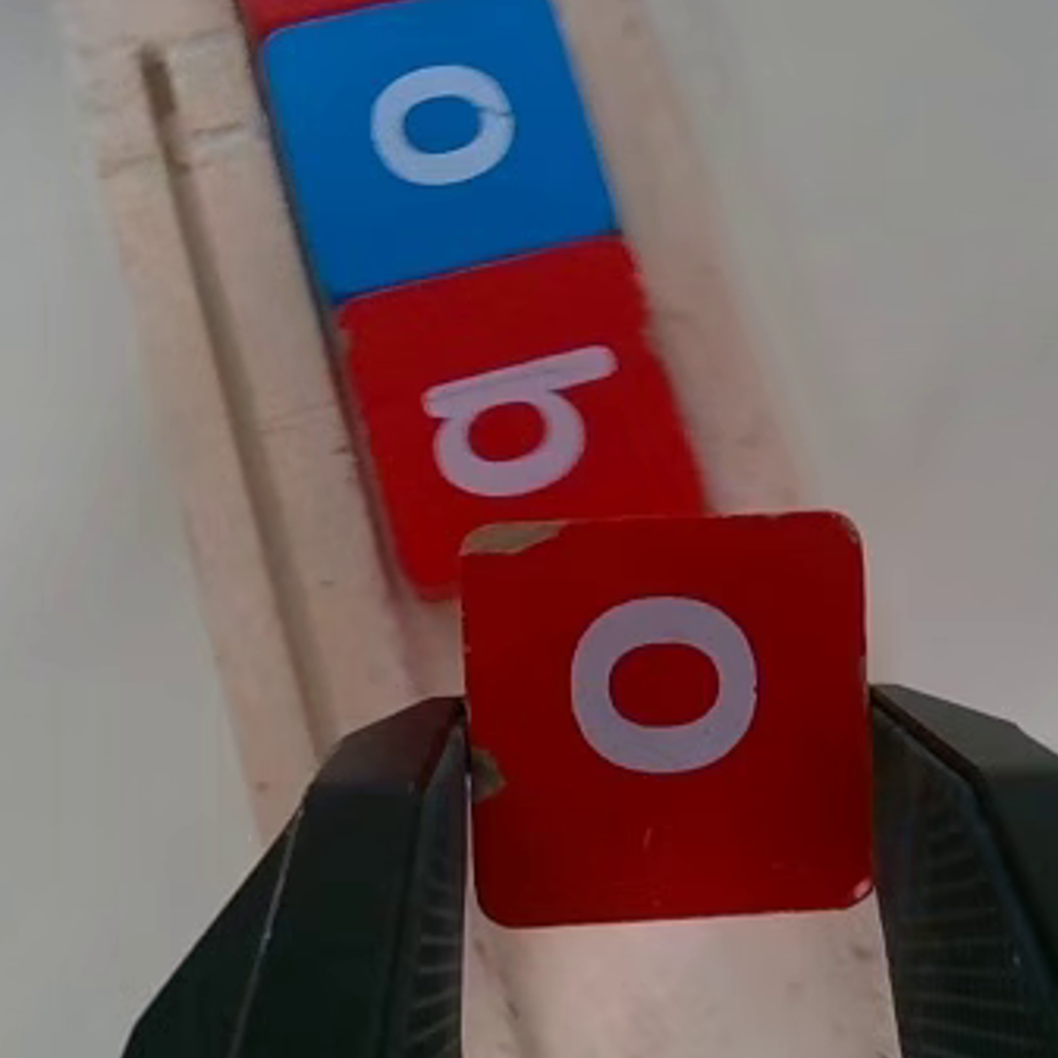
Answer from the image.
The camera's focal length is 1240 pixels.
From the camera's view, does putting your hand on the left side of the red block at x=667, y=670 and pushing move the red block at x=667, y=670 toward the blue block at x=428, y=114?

No.

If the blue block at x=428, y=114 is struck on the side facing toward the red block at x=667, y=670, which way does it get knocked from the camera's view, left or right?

Left.

